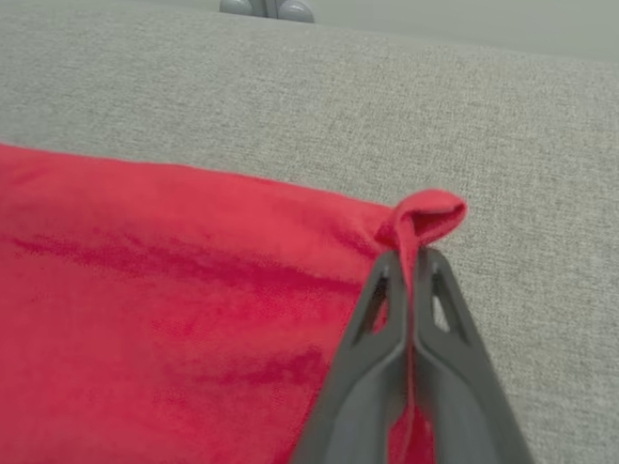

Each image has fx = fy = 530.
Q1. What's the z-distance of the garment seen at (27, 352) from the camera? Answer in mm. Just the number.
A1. 151

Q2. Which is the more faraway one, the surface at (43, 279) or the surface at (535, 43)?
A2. surface at (535, 43)

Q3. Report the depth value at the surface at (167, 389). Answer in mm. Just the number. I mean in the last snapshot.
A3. 141

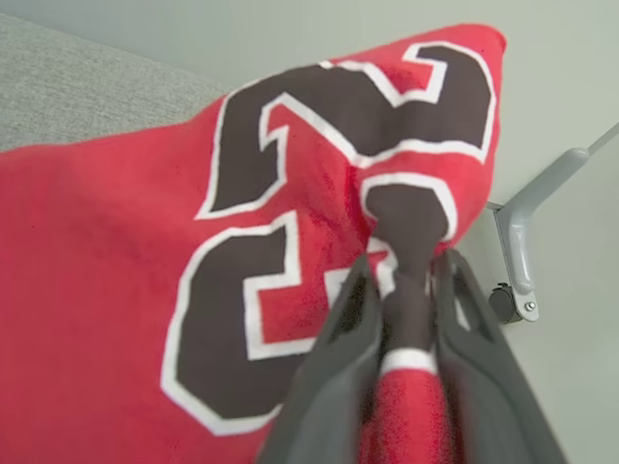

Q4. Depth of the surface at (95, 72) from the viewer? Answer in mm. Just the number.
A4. 293

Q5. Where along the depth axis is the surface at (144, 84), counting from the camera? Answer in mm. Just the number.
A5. 302

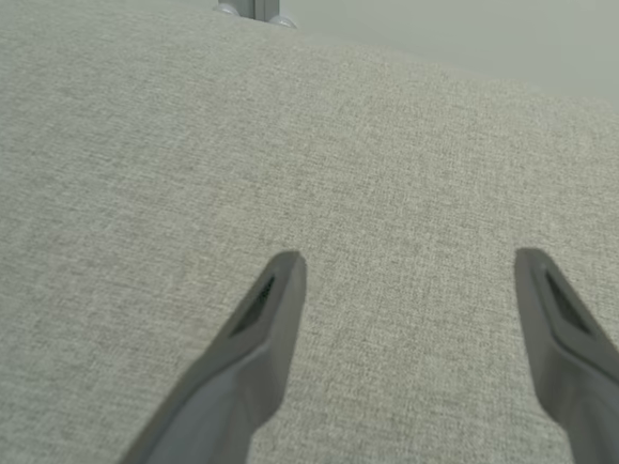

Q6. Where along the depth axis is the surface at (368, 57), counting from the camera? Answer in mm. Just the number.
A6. 312

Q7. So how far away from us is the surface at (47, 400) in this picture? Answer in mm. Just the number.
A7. 151

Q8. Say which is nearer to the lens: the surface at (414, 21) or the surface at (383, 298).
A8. surface at (383, 298)

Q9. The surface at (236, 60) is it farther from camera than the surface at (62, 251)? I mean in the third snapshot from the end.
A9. Yes.

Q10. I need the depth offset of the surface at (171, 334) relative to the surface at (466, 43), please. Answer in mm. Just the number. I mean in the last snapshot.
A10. -422

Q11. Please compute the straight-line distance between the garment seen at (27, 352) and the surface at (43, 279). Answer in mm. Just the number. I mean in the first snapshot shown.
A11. 22

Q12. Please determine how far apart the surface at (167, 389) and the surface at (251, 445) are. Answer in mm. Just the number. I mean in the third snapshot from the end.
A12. 27

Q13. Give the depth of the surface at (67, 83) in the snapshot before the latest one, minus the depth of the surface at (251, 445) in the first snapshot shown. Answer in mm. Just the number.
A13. 150

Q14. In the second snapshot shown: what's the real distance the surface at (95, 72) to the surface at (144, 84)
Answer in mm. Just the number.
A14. 24

